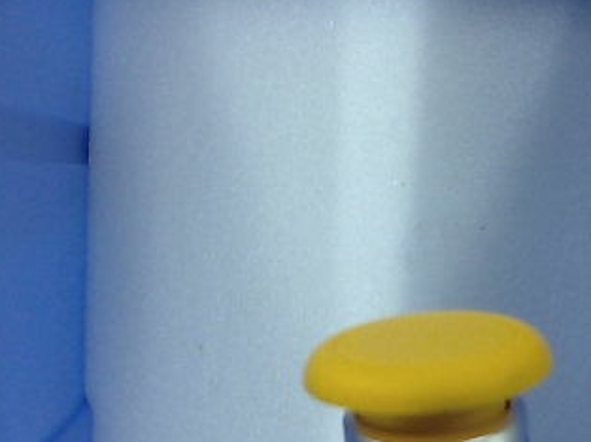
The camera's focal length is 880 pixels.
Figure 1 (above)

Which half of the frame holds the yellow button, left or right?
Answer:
right
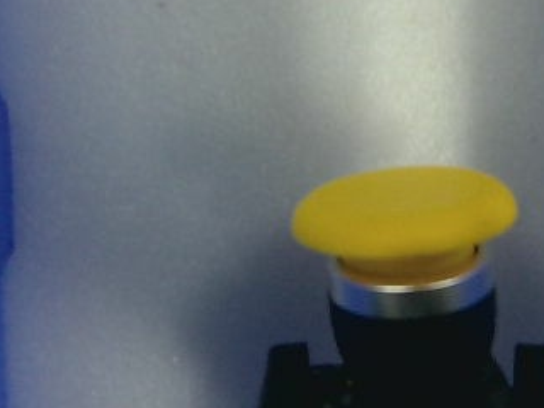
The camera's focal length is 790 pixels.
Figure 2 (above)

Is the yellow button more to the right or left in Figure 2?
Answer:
right
